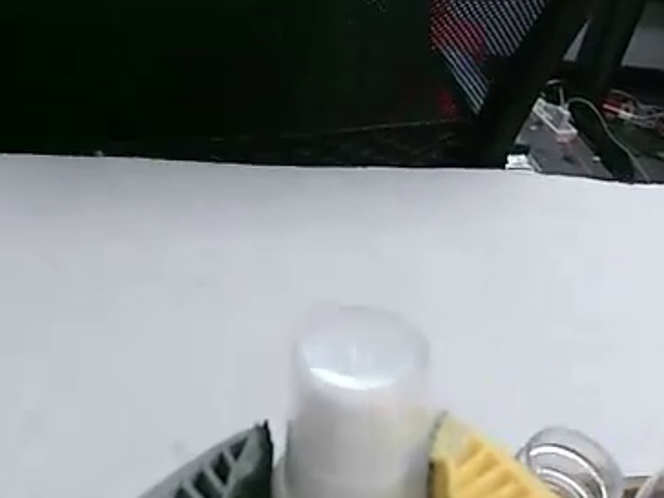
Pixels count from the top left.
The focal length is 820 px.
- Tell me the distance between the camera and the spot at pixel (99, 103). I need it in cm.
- 54.9 cm.
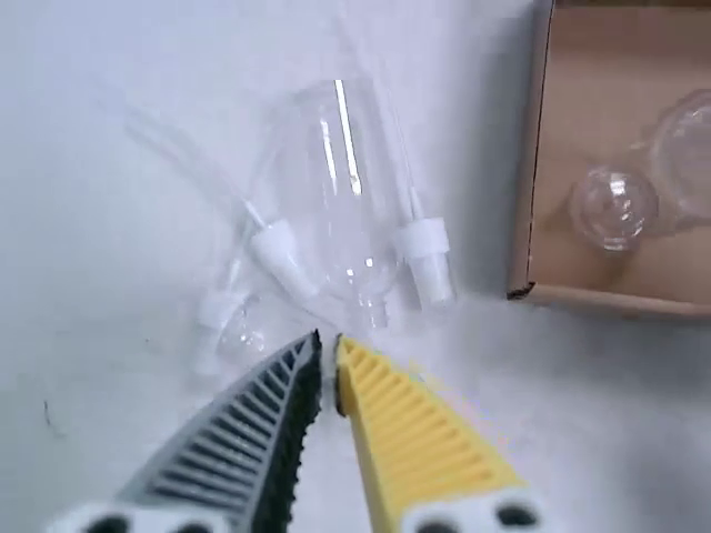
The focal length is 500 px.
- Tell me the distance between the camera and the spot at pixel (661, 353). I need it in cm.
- 23.1 cm.
